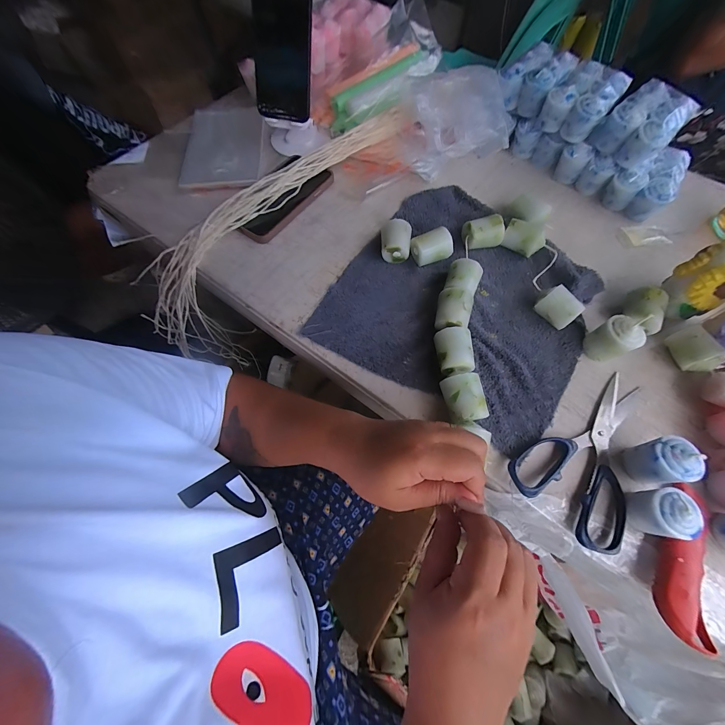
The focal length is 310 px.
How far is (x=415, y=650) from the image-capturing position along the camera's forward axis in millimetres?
186

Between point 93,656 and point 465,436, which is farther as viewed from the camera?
point 465,436

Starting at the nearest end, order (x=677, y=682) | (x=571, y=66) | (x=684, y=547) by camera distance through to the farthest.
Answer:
(x=684, y=547), (x=677, y=682), (x=571, y=66)

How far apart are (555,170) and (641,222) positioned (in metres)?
0.144

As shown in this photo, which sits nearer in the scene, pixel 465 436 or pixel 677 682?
pixel 465 436

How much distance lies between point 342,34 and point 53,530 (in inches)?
28.71

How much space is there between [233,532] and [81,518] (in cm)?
9.0

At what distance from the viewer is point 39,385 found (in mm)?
164

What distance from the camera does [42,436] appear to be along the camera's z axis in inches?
6.30

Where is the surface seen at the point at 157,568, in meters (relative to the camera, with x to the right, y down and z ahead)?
(-0.116, 0.116, 0.176)

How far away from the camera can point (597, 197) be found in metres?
0.459

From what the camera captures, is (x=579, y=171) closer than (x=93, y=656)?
No

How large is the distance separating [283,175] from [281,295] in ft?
0.586

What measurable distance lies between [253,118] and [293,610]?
639 millimetres

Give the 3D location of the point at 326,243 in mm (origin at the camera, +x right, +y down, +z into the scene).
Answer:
(-49, -160, 418)

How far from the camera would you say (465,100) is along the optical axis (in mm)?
414

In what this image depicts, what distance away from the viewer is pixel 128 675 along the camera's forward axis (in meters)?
0.151

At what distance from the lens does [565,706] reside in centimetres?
49.0

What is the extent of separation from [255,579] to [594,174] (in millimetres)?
617

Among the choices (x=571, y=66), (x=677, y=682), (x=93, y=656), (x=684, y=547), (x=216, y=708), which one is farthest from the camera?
(x=571, y=66)

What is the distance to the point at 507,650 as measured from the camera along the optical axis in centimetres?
16.7

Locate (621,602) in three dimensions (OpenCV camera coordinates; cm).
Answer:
(34.2, 31.7, 41.0)

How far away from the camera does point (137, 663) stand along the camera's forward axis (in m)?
0.156
